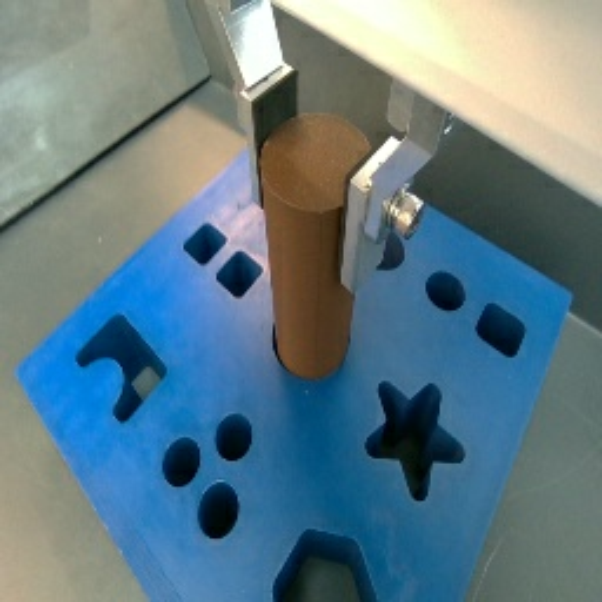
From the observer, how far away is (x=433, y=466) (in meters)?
0.17

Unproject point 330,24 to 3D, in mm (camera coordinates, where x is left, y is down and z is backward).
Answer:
(-9, -49, -87)

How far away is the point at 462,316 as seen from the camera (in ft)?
0.67

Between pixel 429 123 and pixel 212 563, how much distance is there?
0.15m

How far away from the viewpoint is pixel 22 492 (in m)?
0.22

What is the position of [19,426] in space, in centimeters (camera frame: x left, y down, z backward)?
(18.2, 6.3, -24.1)

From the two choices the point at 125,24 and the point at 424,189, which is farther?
the point at 125,24

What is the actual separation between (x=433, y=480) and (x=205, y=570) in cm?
10.4

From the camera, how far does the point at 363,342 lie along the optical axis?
0.20 metres

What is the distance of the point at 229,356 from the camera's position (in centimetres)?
20.0

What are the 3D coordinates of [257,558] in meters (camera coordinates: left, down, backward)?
(0.016, 0.082, -0.154)

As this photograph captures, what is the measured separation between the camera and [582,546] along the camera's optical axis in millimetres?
195

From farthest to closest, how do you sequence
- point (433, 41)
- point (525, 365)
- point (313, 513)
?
point (525, 365), point (313, 513), point (433, 41)

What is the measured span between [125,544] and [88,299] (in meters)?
0.12

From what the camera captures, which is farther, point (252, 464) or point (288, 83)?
point (252, 464)

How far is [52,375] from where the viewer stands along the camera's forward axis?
20.1 cm

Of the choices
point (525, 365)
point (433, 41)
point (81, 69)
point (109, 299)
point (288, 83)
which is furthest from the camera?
point (81, 69)

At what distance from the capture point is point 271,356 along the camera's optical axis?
199mm

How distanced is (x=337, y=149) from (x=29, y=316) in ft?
0.89

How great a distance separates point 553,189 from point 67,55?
431mm

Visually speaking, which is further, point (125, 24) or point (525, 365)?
point (125, 24)

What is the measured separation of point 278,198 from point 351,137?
3.4 cm

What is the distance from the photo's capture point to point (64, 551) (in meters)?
0.20
